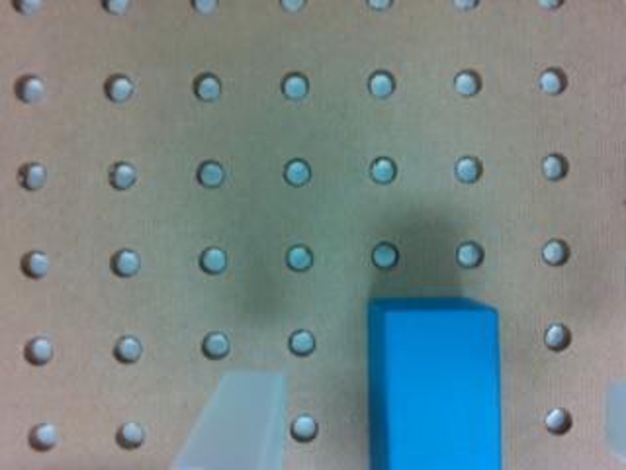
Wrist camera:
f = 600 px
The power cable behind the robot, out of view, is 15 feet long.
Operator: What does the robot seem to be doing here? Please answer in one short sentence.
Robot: It seems to be lining up its open gripper to pick up a blue block.
Operator: Please tell me whether the spot @ column 437, row 386 or point column 591, row 65 is farther from the camera.
Robot: Point column 591, row 65
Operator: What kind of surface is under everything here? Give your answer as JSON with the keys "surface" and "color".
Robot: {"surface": "board with rows of round holes", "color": "tan"}
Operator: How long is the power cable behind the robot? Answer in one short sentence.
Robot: The power cable is 15 feet long.
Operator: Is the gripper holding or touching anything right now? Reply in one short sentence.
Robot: No, the gripper's fingers are open and don't appear to be holding or touching anything.
